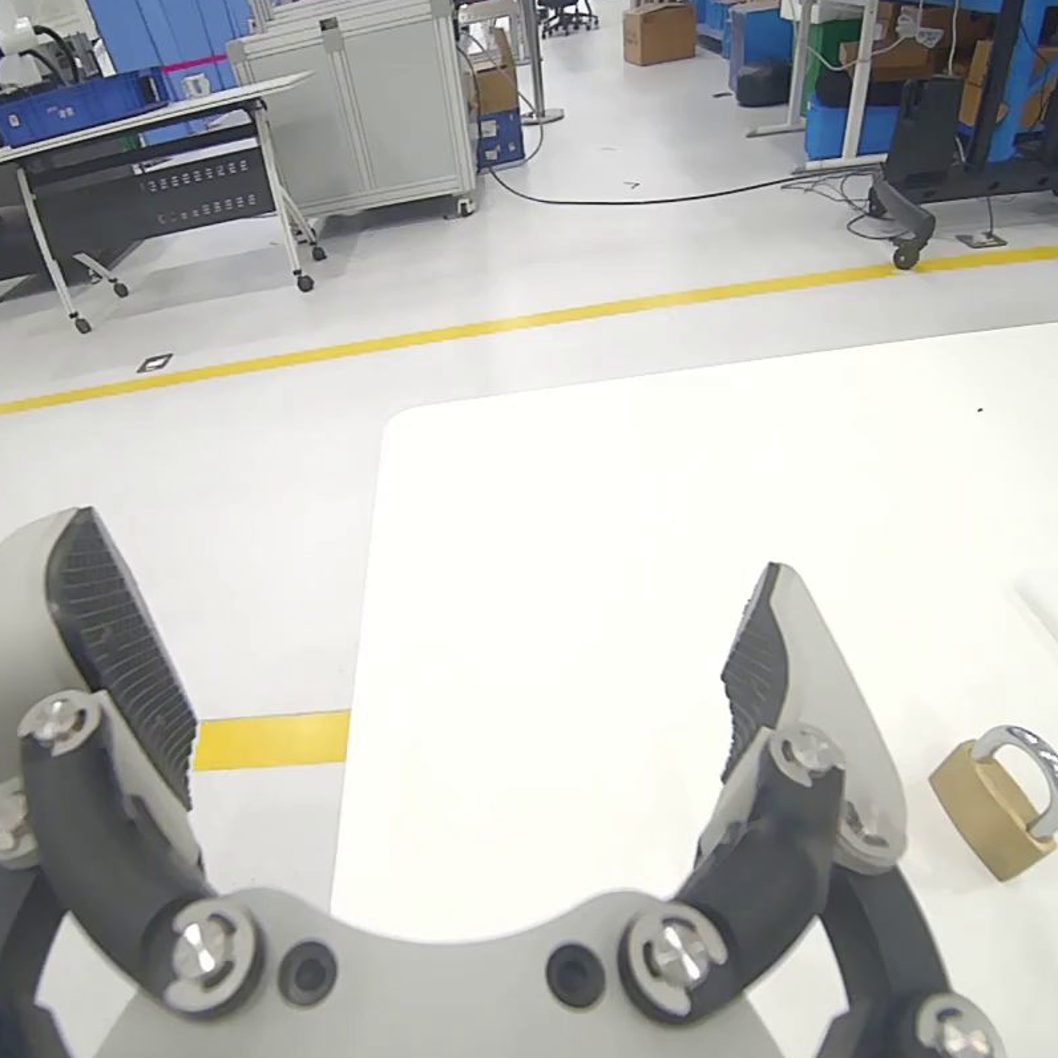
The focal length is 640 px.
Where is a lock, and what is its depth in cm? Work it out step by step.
Position in the image: (998, 812)
Endpoints: (971, 741), (1049, 852)
Span in pixels = sqrt((1049 - 971)**2 + (852 - 741)**2) = 136 px
Physical span ~ 4.5 cm
Depth = focal length * physical span / span in pixels = 640 * 4.5 / 136 = 21.2 cm
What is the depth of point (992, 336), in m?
0.458
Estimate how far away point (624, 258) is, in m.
2.272
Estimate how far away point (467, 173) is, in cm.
286.2
